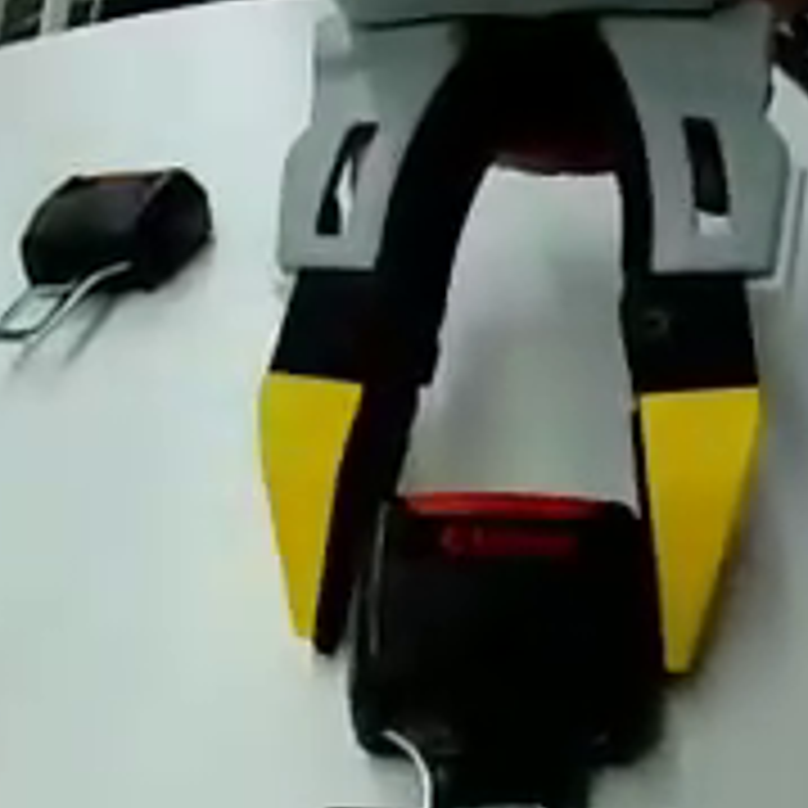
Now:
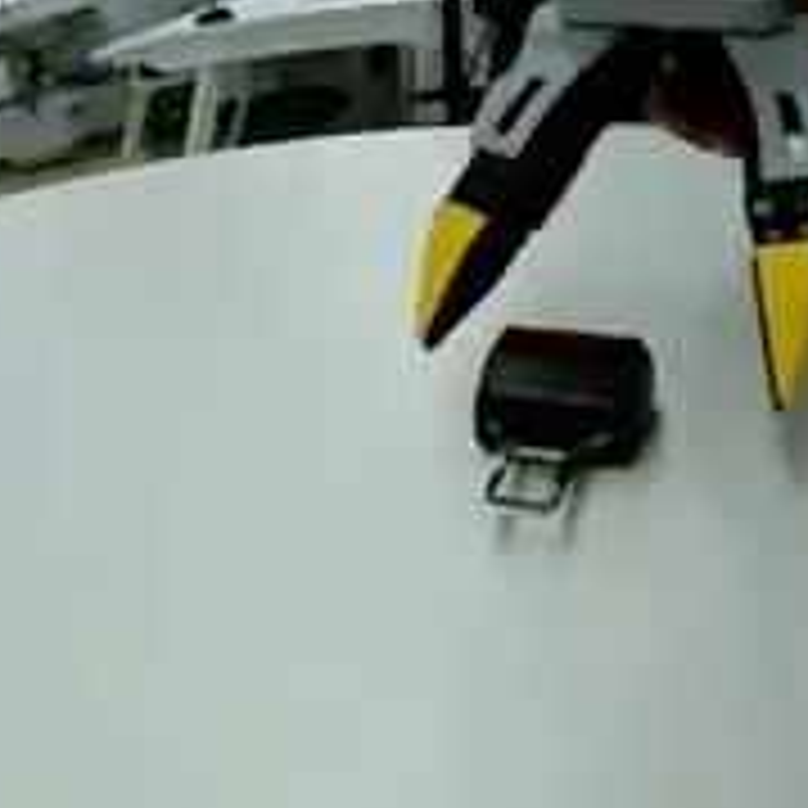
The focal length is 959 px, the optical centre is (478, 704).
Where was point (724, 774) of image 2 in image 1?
[110, 540]
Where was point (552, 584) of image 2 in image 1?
[41, 393]
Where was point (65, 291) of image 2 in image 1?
out of view
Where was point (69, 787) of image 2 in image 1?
out of view
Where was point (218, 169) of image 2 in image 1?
out of view
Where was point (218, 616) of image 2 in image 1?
out of view
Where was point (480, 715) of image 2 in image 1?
out of view
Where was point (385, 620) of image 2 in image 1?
out of view
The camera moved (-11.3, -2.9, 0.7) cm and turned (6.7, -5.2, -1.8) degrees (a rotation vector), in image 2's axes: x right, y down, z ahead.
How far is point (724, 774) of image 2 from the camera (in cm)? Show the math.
Same point in image 1: (110, 540)
Lens distortion: too large to triangulate
Depth by eye ≈ 19.7 cm
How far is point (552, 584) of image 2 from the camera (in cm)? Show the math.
Same point in image 1: (41, 393)
Lens distortion: too large to triangulate
Depth by eye ≈ 24.1 cm
